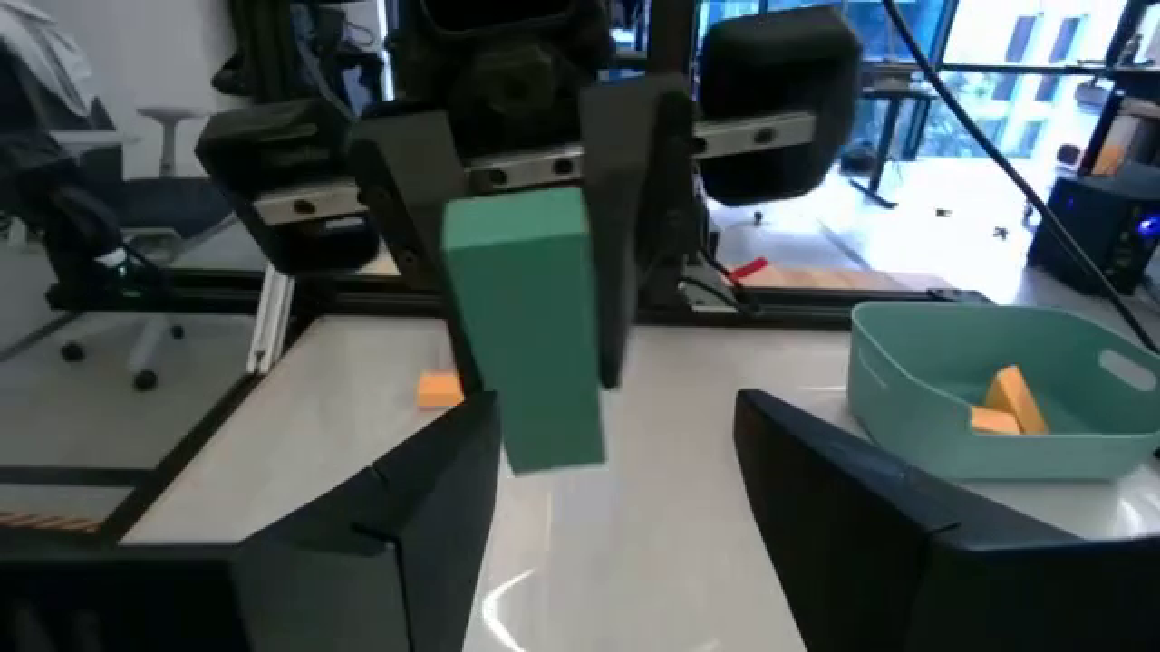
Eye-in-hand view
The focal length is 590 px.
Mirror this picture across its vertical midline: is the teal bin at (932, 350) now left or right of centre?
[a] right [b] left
[b] left
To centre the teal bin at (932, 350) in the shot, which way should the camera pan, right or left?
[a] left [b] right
[b] right
